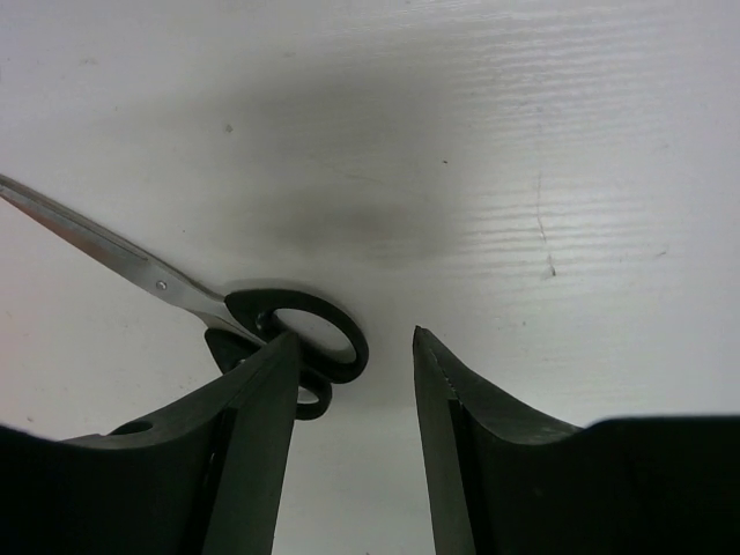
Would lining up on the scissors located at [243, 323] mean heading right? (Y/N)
N
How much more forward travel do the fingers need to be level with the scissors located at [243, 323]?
About 2.8 centimetres.
